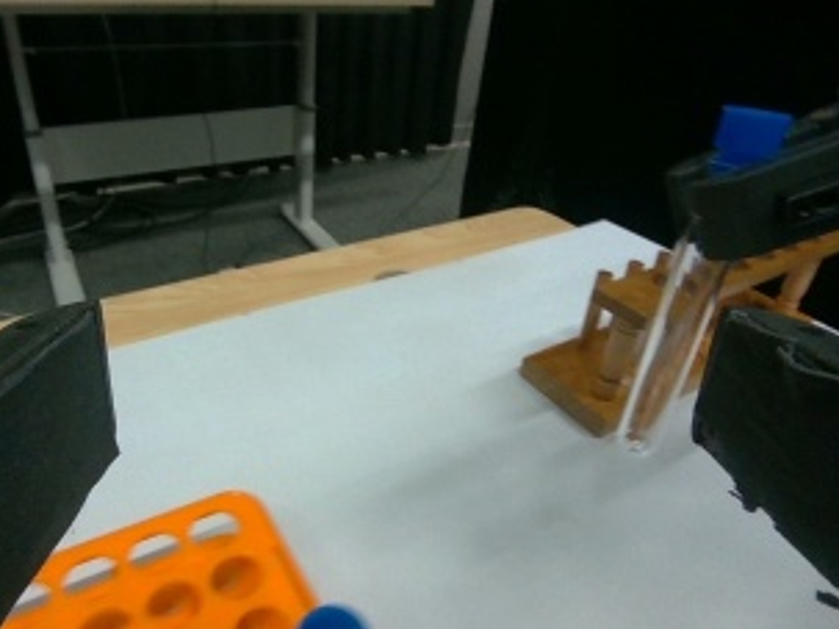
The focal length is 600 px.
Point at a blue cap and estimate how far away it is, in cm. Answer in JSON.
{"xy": [751, 128], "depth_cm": 16.0}
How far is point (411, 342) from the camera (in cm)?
42.3
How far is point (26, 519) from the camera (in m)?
0.068
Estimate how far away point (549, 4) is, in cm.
126.4
